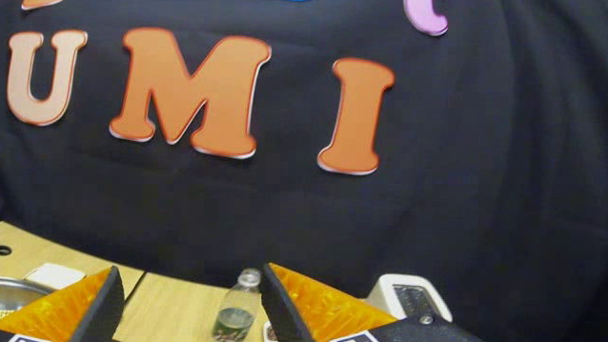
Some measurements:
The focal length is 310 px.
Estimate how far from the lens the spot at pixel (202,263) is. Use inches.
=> around 28.0 in
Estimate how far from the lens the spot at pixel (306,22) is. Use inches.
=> around 25.4 in
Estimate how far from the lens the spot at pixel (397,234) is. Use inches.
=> around 31.0 in
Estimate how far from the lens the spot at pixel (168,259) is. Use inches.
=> around 27.3 in
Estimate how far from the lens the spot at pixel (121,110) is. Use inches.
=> around 23.6 in
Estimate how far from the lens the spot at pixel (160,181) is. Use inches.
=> around 25.6 in
